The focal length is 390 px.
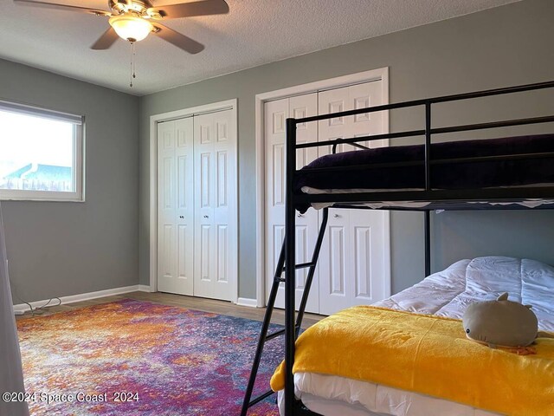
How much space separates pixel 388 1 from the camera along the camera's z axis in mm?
2734

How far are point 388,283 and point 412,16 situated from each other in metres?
2.11

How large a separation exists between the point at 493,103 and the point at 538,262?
116 cm

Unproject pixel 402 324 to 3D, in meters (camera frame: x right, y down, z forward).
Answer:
(0.41, 0.38, 1.28)

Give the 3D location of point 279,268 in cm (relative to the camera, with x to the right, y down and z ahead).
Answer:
(1, 25, 158)

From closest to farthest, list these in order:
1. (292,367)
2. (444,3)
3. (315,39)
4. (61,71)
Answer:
(292,367)
(444,3)
(315,39)
(61,71)

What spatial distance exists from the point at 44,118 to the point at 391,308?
4.08m

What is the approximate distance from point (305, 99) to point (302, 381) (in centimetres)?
296

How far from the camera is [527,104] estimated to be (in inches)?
106

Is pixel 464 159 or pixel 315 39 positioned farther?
pixel 315 39

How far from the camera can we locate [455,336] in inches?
45.4

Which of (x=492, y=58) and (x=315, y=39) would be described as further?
(x=315, y=39)

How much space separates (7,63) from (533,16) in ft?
15.0

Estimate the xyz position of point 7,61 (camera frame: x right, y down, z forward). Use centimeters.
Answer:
(-264, -144, 379)

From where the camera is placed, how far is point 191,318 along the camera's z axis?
347cm

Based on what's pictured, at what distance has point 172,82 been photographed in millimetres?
4480

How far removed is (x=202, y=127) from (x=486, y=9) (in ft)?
9.66

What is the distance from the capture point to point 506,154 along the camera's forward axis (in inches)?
41.9

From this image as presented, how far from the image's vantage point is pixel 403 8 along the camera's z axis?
2.83m

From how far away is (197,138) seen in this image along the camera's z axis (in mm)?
4492

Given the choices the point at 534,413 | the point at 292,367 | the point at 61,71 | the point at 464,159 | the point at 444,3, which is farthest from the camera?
the point at 61,71

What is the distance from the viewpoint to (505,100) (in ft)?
9.08
